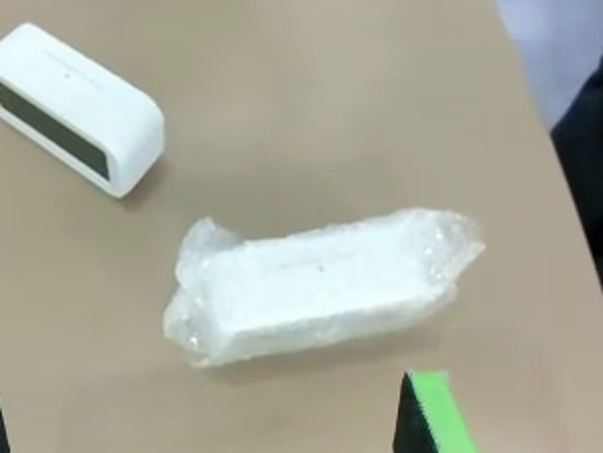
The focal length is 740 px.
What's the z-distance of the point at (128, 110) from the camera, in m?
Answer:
0.465
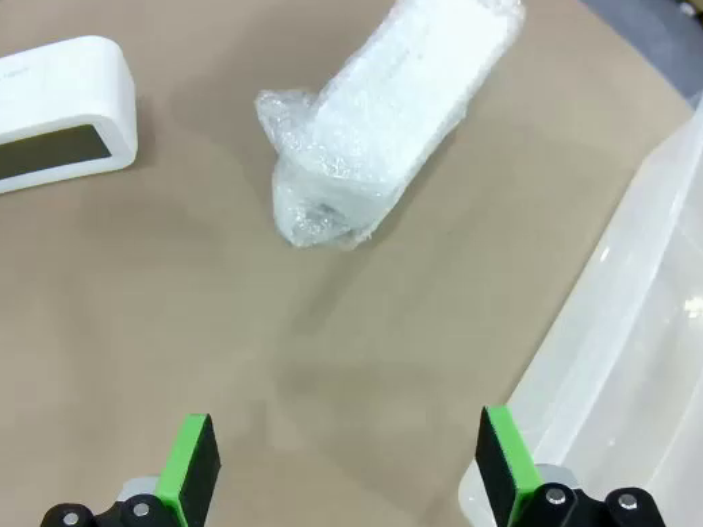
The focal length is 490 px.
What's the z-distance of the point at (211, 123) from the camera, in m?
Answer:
0.276
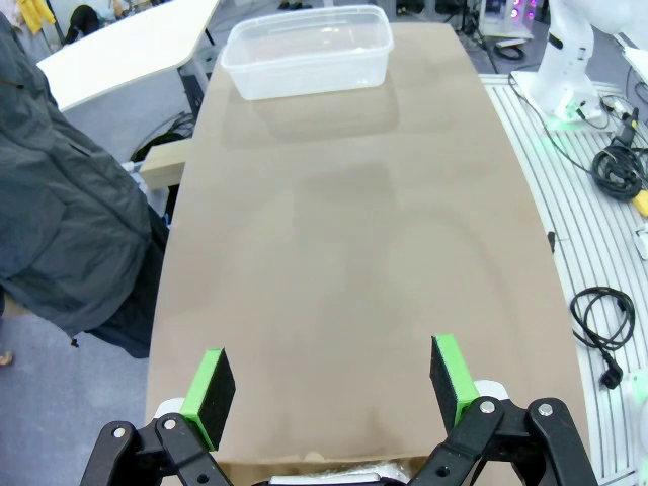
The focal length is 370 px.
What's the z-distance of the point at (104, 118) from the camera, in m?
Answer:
2.349
